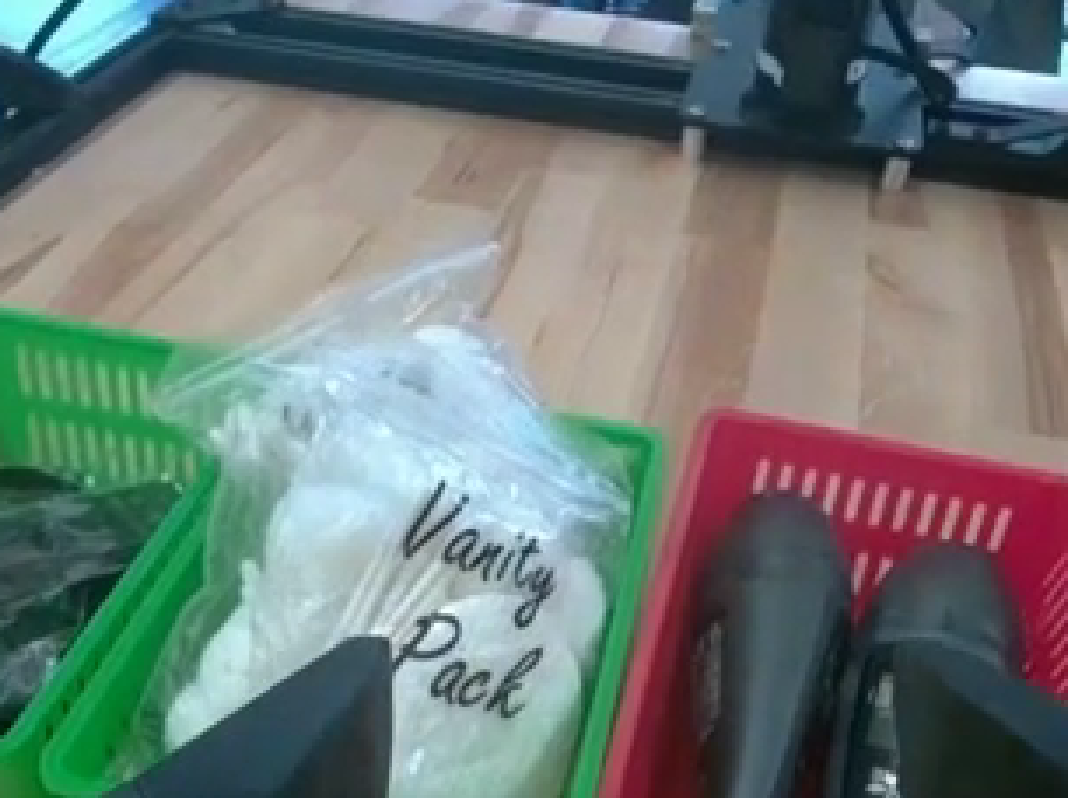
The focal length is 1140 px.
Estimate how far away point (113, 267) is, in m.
0.493
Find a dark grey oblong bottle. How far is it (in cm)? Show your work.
Pixel: (772, 610)
Edge pixels: (691, 672), (831, 677)
Apparent size = sqrt((831 - 691)^2 + (677 - 672)^2) = 140 px
Actual size: about 3.6 cm
Distance from the camera = focal length * actual size / apparent size = 1140 * 3.6 / 140 = 29.3 cm
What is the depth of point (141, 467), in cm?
37.3
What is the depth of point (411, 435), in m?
0.258
